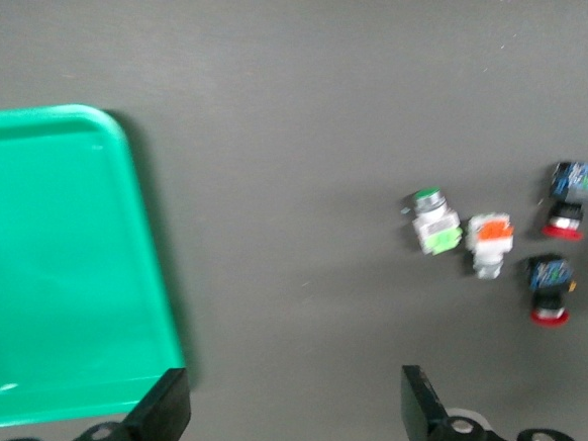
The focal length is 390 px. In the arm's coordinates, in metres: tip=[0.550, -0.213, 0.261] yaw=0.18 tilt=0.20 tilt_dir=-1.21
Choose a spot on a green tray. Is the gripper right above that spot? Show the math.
Green tray: pixel (86, 336)
Where the gripper would land: (302, 234)
Gap right in the image ≈ -0.253 m
Gap up in the image ≈ -0.116 m
Image right, in the arm's axes = (cos(yaw), sin(yaw)) = (cos(0.18), sin(0.18)) = (0.984, 0.179)
Image up, in the arm's axes = (-sin(yaw), cos(yaw)) = (-0.179, 0.984)
Move = gap right × image right + gap up × image up = -0.253 × (0.984, 0.179) + (-0.116) × (-0.179, 0.984) = (-0.228, -0.159) m
New position = tip + move = (0.550, -0.213) + (-0.228, -0.159) = (0.322, -0.372) m
Length of the move = √((-0.228)² + (-0.159)²) = 0.278 m
Lined up (within 0.02 m)? 0.278 ≥ 0.02, so no
